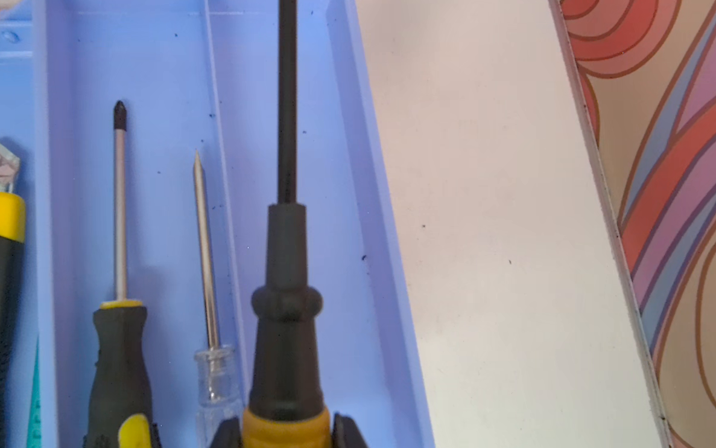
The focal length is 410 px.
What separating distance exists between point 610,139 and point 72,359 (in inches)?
18.81

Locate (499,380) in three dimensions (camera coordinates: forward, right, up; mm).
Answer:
(316, 96, -104)

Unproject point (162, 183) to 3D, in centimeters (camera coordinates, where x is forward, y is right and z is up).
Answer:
(14.9, -7.8, 1.5)

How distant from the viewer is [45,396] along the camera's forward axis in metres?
0.11

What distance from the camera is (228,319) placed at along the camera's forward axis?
0.15 meters

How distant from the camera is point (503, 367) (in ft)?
1.05

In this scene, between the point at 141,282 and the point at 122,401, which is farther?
the point at 141,282

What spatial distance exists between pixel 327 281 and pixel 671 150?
0.36 metres

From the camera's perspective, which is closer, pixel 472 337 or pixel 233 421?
pixel 233 421

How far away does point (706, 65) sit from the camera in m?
0.37

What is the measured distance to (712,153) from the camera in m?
0.37

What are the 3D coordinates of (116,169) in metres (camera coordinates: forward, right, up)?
(0.140, -0.093, 0.020)

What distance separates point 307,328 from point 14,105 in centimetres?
18.1

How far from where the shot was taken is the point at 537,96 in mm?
378

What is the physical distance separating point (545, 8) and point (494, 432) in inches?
13.39

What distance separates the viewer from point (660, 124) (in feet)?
1.32

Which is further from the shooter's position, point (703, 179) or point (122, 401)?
point (703, 179)

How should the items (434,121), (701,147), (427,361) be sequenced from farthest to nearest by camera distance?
(701,147)
(434,121)
(427,361)

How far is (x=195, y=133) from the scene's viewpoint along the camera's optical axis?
157 millimetres

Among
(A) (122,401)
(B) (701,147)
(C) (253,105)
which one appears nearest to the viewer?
(A) (122,401)

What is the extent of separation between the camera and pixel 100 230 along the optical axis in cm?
13.6

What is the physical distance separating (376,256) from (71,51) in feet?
0.47

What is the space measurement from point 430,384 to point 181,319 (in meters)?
0.20
